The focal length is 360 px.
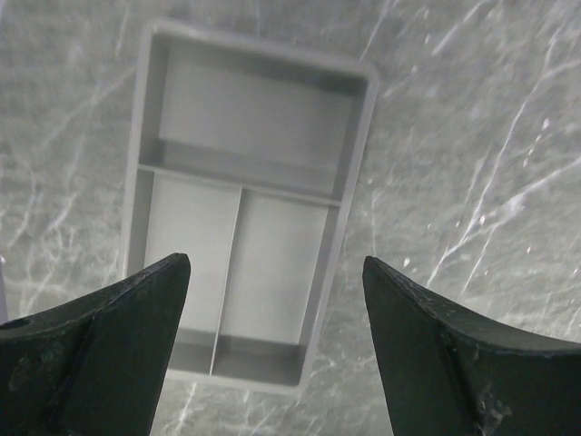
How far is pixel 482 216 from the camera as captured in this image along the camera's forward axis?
27.5 centimetres

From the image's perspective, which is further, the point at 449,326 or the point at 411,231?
the point at 411,231

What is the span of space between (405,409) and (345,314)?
18.4 cm

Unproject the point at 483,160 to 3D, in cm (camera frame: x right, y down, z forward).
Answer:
(14.6, -4.5, 26.5)

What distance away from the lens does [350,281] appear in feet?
0.927

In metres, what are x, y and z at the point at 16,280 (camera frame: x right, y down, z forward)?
(-0.210, 0.046, 0.270)

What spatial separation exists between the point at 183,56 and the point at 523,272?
0.309 metres

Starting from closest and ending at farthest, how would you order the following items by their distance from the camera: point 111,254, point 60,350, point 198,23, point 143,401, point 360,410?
point 60,350, point 143,401, point 198,23, point 111,254, point 360,410

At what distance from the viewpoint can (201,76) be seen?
0.243 meters

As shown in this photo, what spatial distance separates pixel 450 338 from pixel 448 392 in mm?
12

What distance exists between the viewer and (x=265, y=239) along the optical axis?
271 mm

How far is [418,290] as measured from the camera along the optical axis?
0.111 metres

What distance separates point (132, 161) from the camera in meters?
0.221

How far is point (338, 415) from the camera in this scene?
1.021 ft

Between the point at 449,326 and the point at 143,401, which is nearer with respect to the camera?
the point at 449,326

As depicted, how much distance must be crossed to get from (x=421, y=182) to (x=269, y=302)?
0.150 m

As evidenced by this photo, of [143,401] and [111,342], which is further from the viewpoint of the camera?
[143,401]

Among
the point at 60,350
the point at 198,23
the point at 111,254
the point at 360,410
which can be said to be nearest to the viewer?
the point at 60,350

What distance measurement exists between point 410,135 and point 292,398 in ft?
0.775

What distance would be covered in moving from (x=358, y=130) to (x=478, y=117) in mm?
103

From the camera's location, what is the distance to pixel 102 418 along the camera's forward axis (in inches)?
3.38

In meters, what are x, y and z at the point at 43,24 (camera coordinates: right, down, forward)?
(-0.162, -0.129, 0.232)

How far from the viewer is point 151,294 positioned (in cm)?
11.3
